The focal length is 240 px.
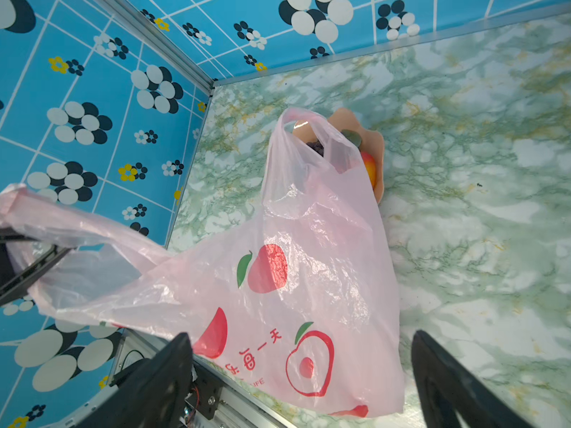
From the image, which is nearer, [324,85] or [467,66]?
[467,66]

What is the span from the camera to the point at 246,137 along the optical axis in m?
0.66

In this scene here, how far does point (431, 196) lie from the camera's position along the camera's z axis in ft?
1.26

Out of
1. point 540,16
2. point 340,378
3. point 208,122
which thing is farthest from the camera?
point 208,122

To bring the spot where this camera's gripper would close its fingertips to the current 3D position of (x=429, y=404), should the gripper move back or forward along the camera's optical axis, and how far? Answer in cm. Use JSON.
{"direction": "back", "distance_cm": 1.7}

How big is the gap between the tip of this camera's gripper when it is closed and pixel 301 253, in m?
0.13

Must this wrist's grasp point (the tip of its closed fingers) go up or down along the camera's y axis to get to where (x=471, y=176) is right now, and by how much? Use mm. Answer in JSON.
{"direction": "up", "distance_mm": 103}

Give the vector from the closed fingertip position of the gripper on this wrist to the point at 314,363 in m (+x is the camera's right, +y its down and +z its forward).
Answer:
(0.023, 0.083, 0.131)

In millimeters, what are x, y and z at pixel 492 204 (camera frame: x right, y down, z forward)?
(310, -14, 337)

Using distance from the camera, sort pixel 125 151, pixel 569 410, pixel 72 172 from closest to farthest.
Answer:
pixel 569 410 < pixel 72 172 < pixel 125 151

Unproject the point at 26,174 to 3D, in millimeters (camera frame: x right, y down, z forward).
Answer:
(-555, -81, 553)

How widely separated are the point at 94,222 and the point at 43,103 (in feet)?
1.74

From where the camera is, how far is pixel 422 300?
1.187 feet

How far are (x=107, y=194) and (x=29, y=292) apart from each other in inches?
20.31

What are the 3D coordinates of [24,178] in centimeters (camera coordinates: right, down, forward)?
(-55.8, -7.2, 55.2)

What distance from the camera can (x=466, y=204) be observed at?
13.99 inches

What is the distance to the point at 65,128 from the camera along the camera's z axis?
591 millimetres

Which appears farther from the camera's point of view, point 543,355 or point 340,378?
point 543,355

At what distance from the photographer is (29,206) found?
8.75 inches

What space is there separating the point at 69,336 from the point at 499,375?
0.90 meters

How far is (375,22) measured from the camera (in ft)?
1.60

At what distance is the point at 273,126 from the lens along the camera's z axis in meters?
0.62

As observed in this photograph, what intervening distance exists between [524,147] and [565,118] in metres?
0.06

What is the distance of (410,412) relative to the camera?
341 millimetres

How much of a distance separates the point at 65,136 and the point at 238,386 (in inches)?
26.00

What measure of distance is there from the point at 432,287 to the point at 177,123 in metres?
0.82

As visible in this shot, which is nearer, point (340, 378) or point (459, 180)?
point (340, 378)
